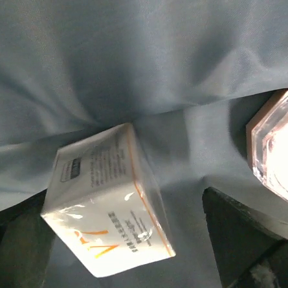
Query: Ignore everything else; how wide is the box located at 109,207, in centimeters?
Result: 4.3 cm
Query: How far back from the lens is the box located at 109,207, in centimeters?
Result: 10.2 cm
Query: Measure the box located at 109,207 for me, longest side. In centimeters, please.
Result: 6.9 cm
